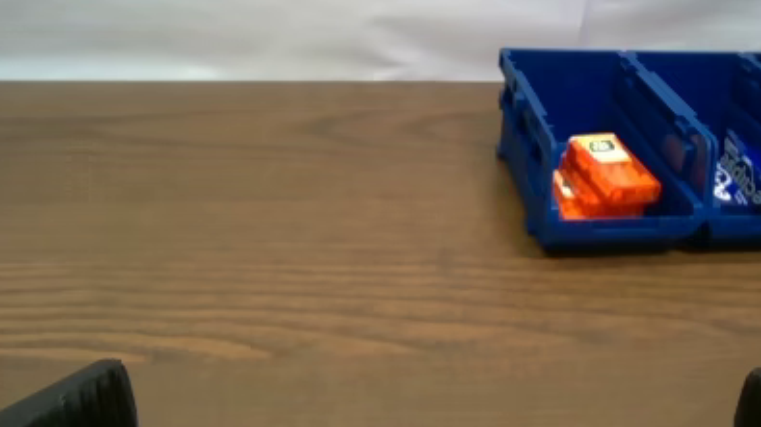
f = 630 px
1. How far off are the gripper fingertips from the blue tray located at (x=663, y=99), in inches?
approx. 14.1 in
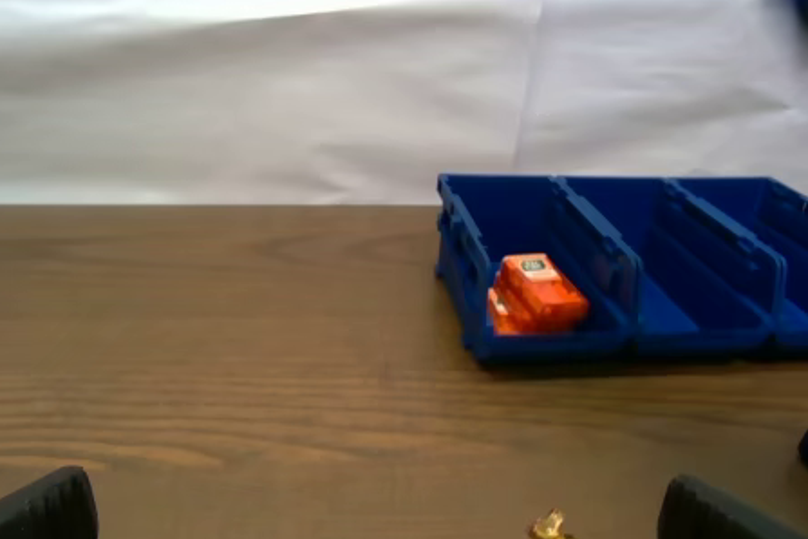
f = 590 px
2. How far off are the gripper fingertips from the blue tray located at (x=700, y=279), in inches?
approx. 16.8 in
